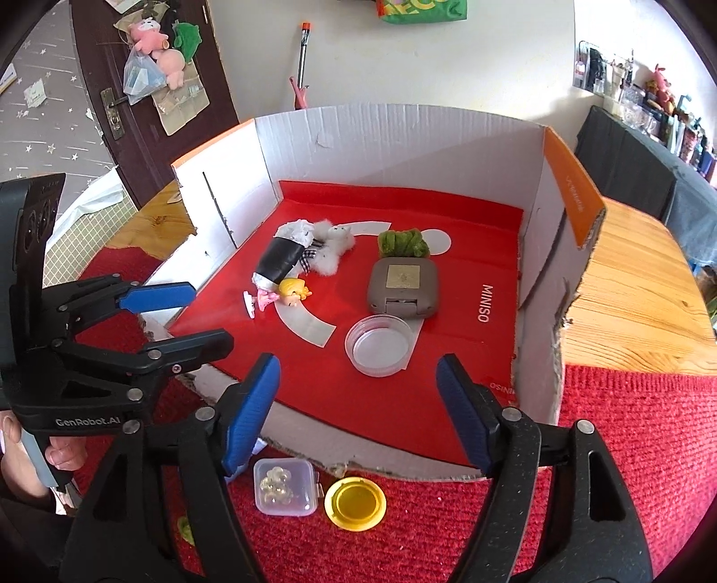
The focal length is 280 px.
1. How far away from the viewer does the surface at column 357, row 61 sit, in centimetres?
92.1 cm
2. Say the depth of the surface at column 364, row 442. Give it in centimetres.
12.4 cm
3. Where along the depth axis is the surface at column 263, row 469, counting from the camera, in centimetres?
12.1 cm
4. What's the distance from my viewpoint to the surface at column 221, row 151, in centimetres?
21.3 cm
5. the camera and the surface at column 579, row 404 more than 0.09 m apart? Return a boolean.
true
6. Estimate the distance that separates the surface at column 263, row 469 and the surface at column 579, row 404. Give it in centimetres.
19.4 cm
